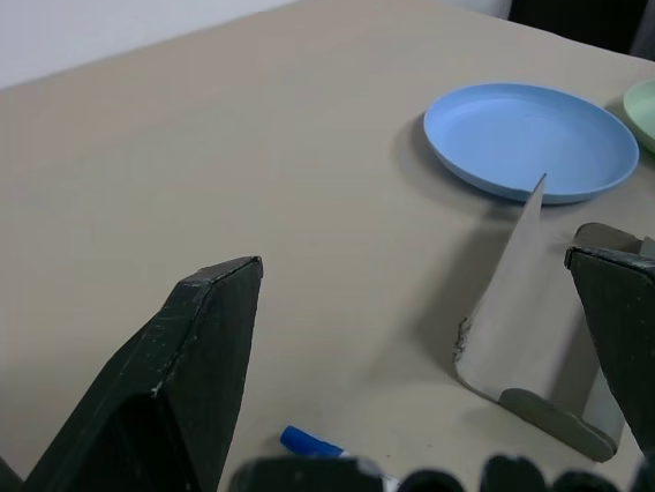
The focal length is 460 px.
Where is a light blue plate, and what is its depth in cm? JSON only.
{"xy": [498, 134], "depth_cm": 43.1}
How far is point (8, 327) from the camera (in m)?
0.270
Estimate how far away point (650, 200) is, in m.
0.378
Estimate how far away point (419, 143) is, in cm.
42.7
